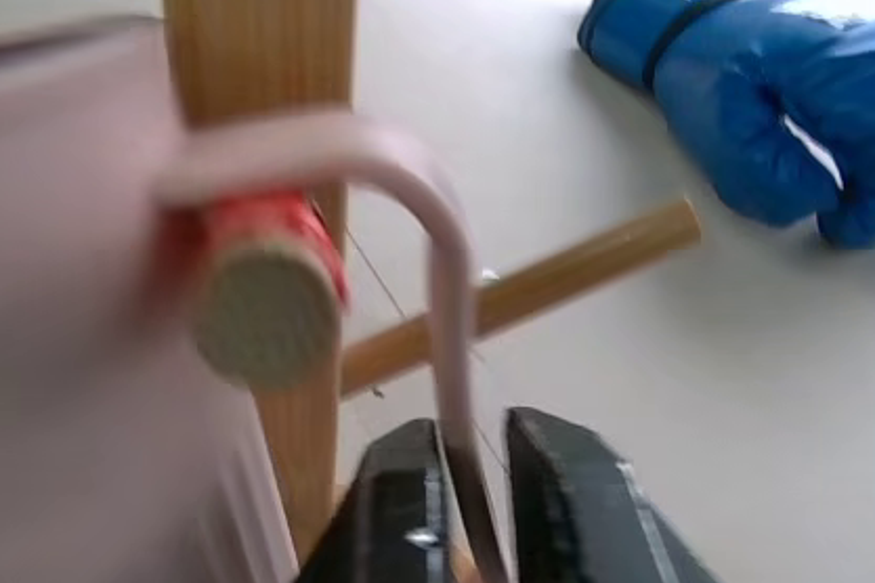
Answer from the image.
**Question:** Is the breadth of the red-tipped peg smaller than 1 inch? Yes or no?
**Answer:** Yes.

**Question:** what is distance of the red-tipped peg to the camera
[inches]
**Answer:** Its depth is about 2.8 inches.

